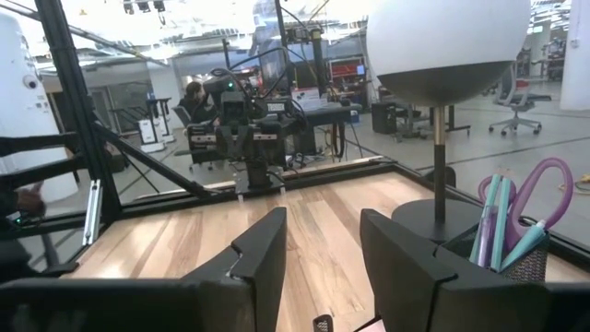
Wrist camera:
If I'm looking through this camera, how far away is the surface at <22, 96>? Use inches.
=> 116.1 in
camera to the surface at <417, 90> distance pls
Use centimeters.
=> 39.3 cm
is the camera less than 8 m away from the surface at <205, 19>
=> Yes
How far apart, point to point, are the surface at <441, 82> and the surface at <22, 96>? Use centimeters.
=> 393.6 cm
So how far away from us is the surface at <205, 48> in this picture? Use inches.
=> 142.3 in
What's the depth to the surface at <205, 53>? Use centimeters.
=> 364.2 cm
